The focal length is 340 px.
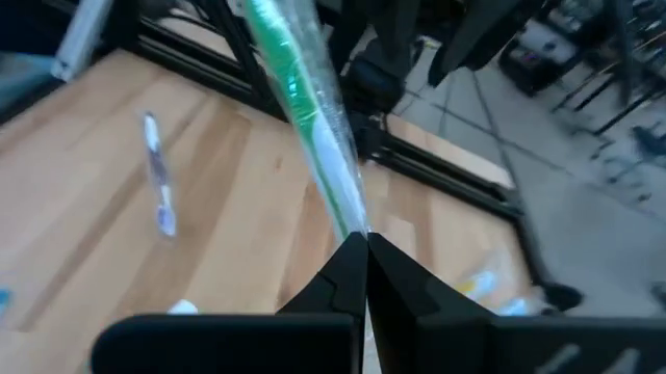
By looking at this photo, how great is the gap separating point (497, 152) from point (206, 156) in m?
3.148

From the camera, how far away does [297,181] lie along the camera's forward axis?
472mm

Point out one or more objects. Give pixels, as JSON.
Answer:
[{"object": "clear wrapper", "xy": [302, 99]}]

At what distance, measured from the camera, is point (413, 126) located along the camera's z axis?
712mm

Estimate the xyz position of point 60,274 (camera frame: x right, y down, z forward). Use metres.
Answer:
(-0.230, 0.073, 0.283)

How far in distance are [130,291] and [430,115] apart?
2.939m

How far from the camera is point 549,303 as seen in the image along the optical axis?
522mm

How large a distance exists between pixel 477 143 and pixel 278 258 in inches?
117.85

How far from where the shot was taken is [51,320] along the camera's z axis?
0.262 meters

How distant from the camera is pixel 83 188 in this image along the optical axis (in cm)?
33.7

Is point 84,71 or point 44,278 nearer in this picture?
point 44,278

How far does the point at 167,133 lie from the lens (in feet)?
1.401

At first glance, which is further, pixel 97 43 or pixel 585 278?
pixel 585 278

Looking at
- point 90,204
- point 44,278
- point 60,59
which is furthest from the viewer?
point 60,59

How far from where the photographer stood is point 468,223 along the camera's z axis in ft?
1.921

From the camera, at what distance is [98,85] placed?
1.400 feet

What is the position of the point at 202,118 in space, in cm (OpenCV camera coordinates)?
(-18.2, -9.7, 46.9)

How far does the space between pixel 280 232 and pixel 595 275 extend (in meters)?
2.931
